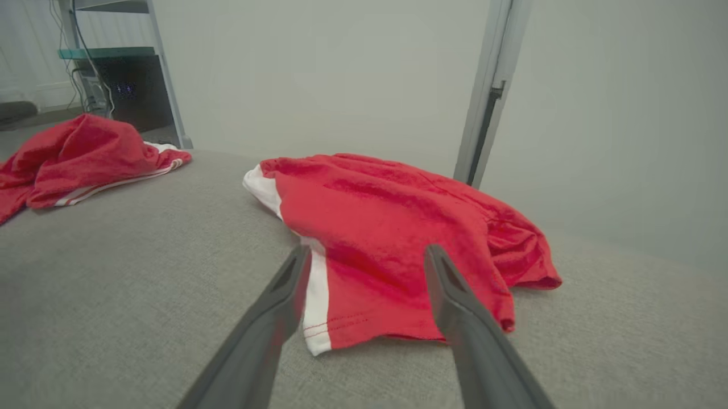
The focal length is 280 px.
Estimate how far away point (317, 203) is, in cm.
25.3
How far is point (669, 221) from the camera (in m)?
0.515
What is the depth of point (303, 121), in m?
0.773
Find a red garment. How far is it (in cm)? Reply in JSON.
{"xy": [372, 208], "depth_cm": 24.8}
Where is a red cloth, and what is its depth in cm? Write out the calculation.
Position in the image: (89, 155)
Endpoints: (72, 120), (96, 192)
Size in pixels = sqrt((96 - 72)^2 + (192 - 120)^2) = 76 px
Real size ≈ 8.5 cm
Distance from the camera = focal length * real size / size in pixels = 280 * 8.5 / 76 = 31.3 cm
